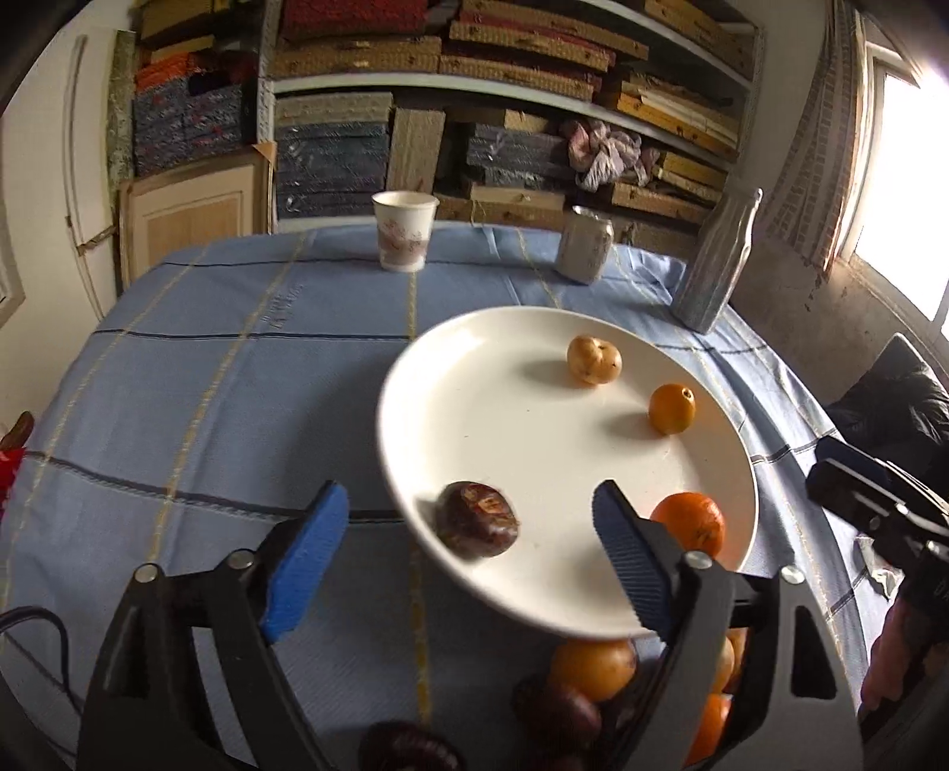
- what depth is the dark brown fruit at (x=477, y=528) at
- I'd say 0.151 meters.
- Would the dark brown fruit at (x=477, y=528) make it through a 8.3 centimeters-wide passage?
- Yes
